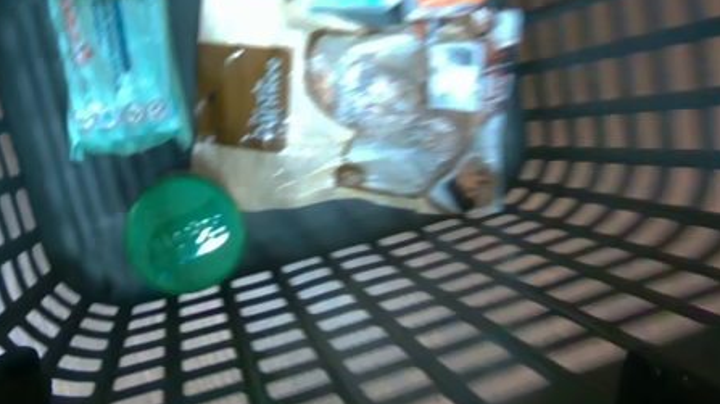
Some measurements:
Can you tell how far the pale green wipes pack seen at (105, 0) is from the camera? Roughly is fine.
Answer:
32 centimetres
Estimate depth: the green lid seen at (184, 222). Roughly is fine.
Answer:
29 centimetres
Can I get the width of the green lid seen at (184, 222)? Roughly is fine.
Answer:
6 centimetres
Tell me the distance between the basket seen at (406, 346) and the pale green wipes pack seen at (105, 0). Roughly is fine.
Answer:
27 centimetres
